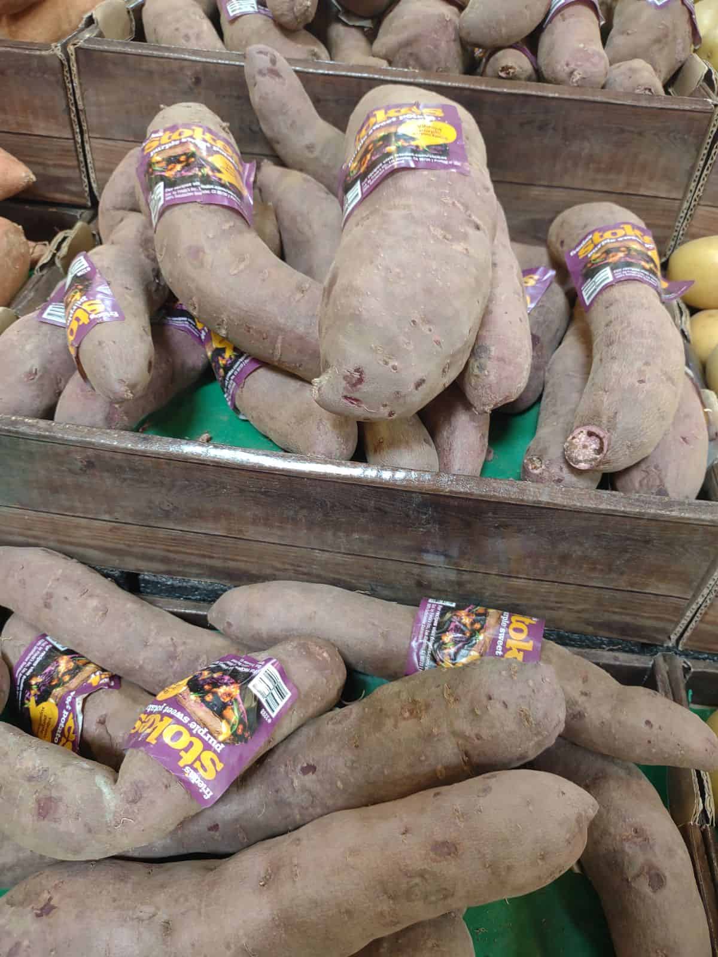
Prompt: Compute the depth of the sweet potato at (406, 277) in camera coordinates.
Response: 23.2 inches

Prompt: Find how much deeper the spot at pixel (597, 123) is than the purple label at (215, 722) in this image.
Response: 11.2 inches

Prompt: how far between the sweet potato at (406, 277) and the purple label at (215, 722)
Response: 12.0 inches

Prompt: How much farther from the viewer is the spot at pixel (38, 467) than the spot at pixel (169, 761)?
Response: 5.0 inches

Prompt: I want to know how far the spot at pixel (405, 628) is from the camera.
Response: 26.5 inches

Prompt: How far is the spot at pixel (597, 123) located from the spot at pixel (169, 761)?
Response: 26.4 inches

